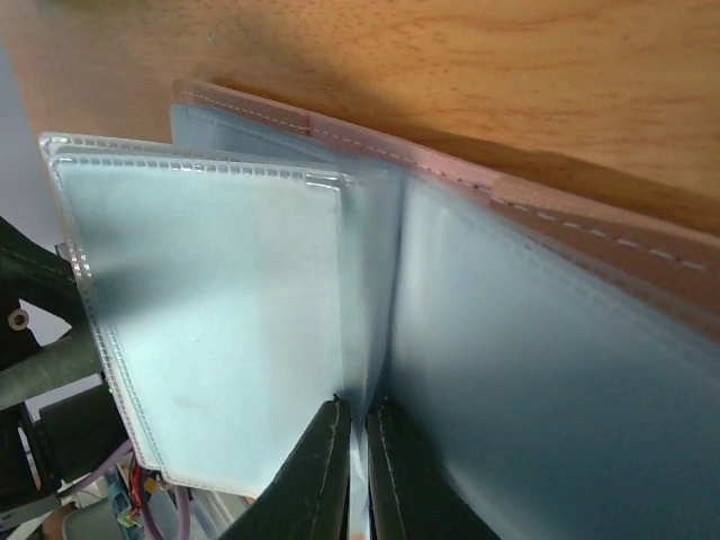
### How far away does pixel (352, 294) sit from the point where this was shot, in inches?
~3.0 in.

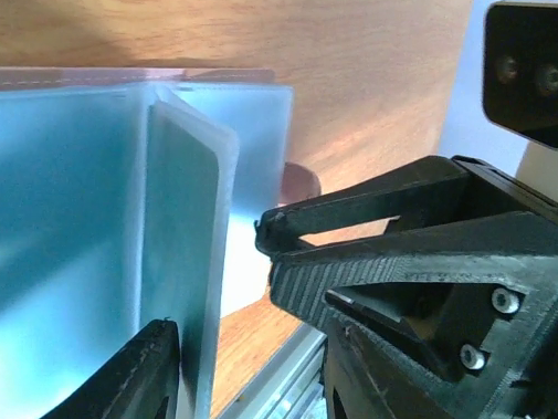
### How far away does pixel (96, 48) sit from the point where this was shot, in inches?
~4.1 in.

